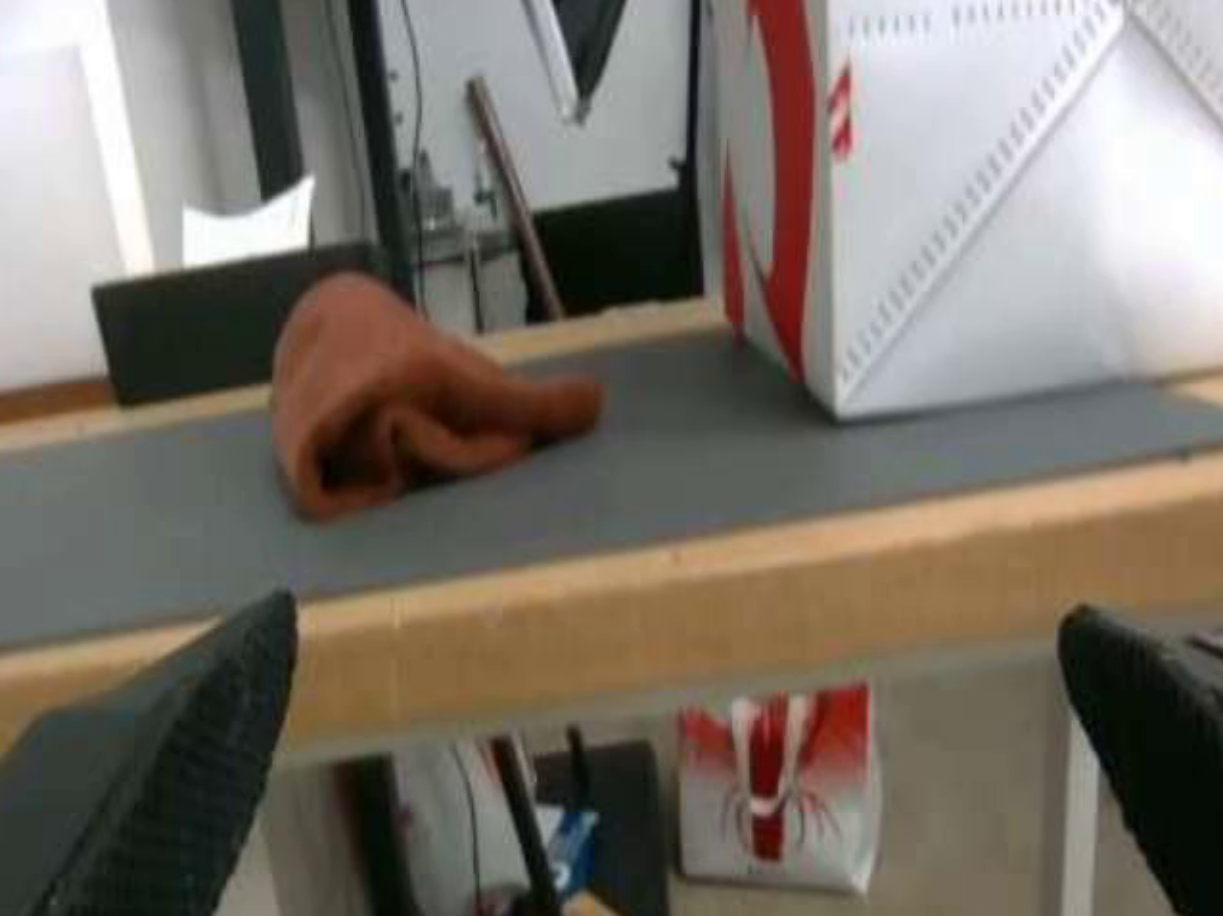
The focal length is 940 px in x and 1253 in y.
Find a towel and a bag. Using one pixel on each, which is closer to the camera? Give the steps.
Towel: pixel (386, 407), depth ≈ 35.7 cm
Bag: pixel (777, 771), depth ≈ 141.1 cm
Depths: 35.7 < 141.1
Closer: towel
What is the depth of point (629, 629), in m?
0.26
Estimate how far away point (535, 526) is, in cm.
30.2
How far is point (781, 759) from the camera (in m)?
1.40
